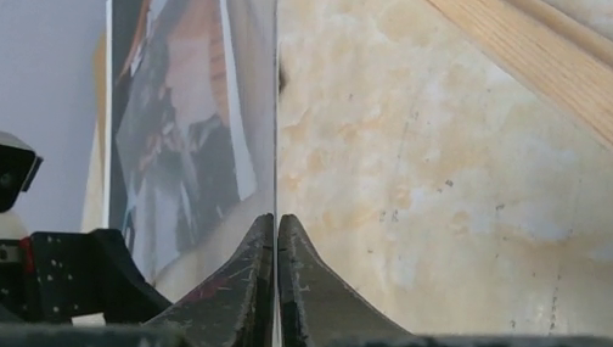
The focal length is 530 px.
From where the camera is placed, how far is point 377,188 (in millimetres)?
212

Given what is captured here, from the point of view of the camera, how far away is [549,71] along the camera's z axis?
0.456 ft

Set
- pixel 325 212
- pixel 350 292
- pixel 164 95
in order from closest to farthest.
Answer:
1. pixel 350 292
2. pixel 325 212
3. pixel 164 95

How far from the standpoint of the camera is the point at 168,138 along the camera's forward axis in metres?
0.409

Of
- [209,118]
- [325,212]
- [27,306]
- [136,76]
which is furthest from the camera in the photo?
[136,76]

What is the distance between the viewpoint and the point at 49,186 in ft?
2.189

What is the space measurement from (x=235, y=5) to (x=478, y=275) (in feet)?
0.781

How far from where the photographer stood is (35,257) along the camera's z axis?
278 millimetres

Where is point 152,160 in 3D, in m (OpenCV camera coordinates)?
(-0.128, -0.011, 0.432)

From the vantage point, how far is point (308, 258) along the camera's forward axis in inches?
4.33

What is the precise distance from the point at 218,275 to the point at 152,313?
8.14 inches

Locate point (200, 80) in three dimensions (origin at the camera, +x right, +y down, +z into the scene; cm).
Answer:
(-7.6, -6.6, 36.9)

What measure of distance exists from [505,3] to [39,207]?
0.652 meters

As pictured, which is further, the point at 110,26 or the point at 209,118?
the point at 110,26

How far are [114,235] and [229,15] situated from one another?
0.516 ft

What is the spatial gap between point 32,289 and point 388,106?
20.7cm

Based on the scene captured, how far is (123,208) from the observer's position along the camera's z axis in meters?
0.482

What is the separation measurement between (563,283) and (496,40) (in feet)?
0.229

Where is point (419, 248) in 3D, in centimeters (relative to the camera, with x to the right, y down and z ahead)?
(4.0, 2.7, 19.0)

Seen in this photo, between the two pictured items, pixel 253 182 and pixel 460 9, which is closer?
pixel 460 9

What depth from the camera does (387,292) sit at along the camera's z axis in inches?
7.87

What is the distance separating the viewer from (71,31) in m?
0.682
